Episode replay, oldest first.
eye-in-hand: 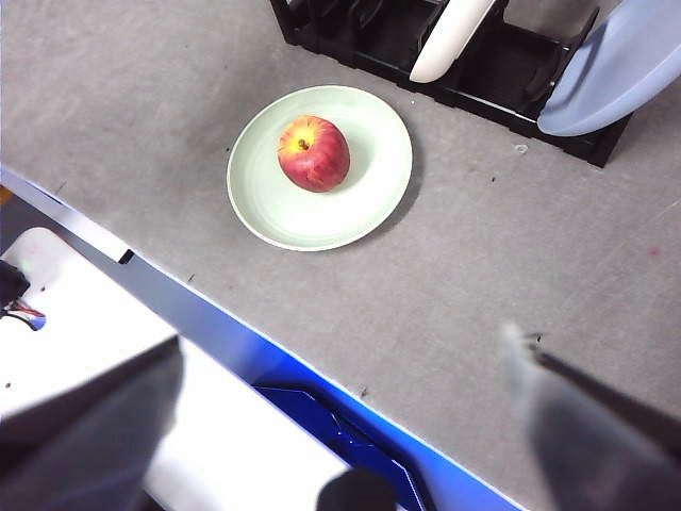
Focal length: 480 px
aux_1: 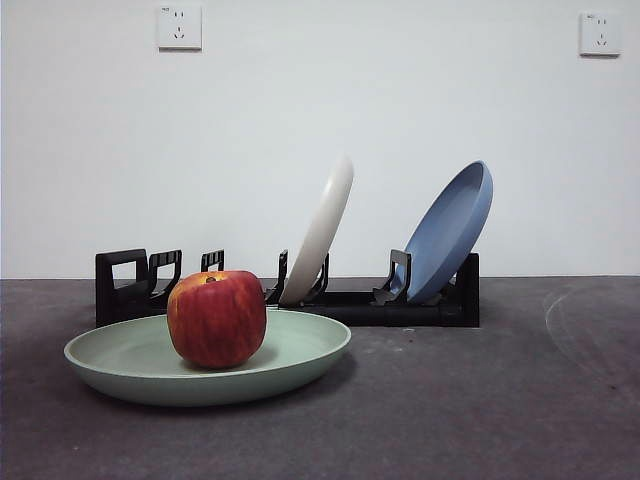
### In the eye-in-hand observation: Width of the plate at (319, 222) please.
19.9 cm.

